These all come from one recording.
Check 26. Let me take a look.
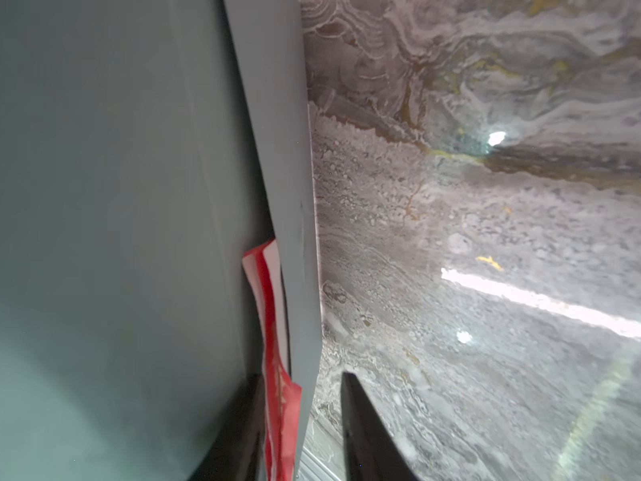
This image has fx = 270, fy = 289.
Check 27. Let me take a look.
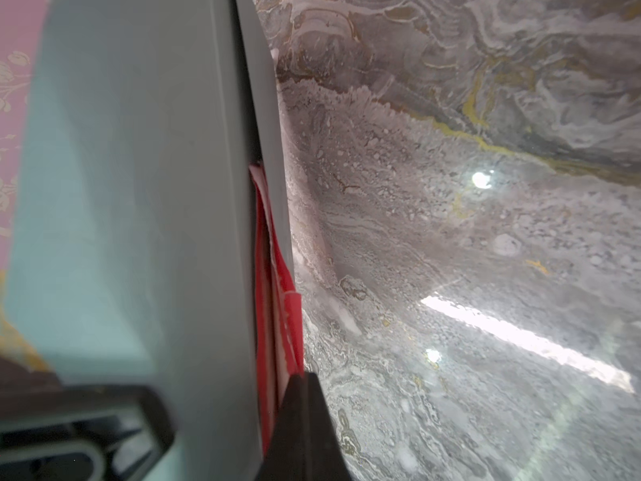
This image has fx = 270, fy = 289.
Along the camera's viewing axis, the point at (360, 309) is 19.8 cm out.
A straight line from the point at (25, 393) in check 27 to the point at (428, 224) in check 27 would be 16.3 cm long.
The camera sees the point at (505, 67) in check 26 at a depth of 10.1 cm.
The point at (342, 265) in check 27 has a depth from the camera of 19.6 cm.
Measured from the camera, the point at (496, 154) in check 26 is 11.2 cm away.
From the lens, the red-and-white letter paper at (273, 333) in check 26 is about 9.6 cm away.
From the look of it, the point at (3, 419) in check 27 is 5.1 cm from the camera.
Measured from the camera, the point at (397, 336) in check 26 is 18.1 cm away.
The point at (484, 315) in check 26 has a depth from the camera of 14.1 cm.
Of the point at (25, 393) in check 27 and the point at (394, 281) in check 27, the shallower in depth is the point at (25, 393) in check 27.
